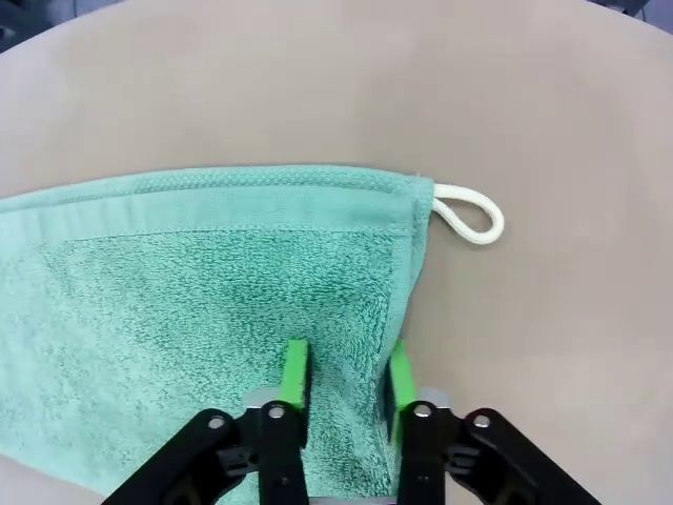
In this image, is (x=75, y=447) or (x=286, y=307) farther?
(x=75, y=447)

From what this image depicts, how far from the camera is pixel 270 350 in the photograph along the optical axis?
6.13 inches

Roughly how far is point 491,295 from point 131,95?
182 mm

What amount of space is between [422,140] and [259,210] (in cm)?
7.0

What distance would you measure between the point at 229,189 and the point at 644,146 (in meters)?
0.19

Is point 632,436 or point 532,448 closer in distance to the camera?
point 532,448

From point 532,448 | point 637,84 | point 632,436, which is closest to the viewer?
point 532,448

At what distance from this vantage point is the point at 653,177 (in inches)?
5.30

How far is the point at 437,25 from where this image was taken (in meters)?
0.13

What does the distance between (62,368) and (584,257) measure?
275 mm

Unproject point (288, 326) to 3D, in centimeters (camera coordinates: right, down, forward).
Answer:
(-2.1, 2.7, 15.3)

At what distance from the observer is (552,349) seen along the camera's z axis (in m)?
0.15

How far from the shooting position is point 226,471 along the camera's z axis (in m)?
0.09

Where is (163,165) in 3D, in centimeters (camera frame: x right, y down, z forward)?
(-7.6, -4.1, 14.9)

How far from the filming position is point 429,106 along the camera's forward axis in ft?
0.45

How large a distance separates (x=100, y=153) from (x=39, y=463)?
0.24m

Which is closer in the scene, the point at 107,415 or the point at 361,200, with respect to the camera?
the point at 361,200

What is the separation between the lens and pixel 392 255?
0.14m

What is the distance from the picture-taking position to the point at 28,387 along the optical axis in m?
0.18

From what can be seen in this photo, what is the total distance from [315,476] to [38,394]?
0.601ft

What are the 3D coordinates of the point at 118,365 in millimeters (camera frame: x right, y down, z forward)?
(-112, 53, 166)

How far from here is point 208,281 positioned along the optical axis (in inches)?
6.07

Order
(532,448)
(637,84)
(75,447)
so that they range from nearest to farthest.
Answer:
(532,448)
(637,84)
(75,447)
